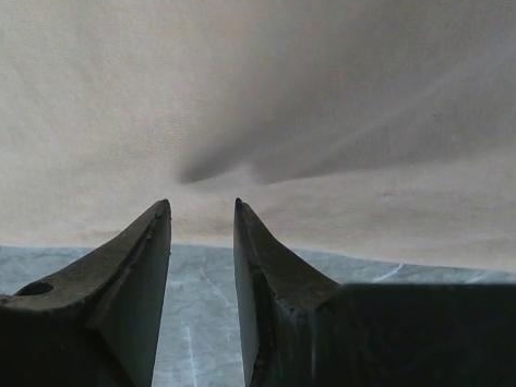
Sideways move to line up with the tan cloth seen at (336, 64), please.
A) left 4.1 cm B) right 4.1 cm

B

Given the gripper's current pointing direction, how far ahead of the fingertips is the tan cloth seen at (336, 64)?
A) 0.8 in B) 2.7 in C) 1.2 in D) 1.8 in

A

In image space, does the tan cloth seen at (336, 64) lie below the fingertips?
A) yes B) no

B

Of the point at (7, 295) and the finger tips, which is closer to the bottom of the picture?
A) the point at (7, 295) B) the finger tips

A

